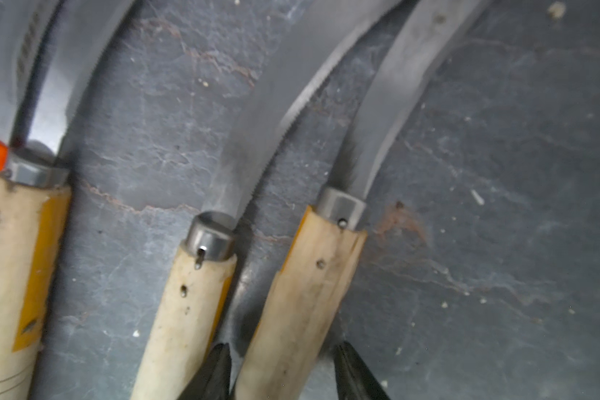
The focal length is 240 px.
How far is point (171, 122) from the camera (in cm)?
9.0
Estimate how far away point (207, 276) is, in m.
0.080
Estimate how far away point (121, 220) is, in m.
0.099
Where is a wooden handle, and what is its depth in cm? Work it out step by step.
Location: (310, 286)
Endpoints: (261, 317), (322, 343)
Size in pixels = √((322 − 261)² + (343 − 317)²) = 66 px
Real size ≈ 2.1 cm
Distance = focal length × real size / size in pixels = 240 × 2.1 / 66 = 7.6 cm
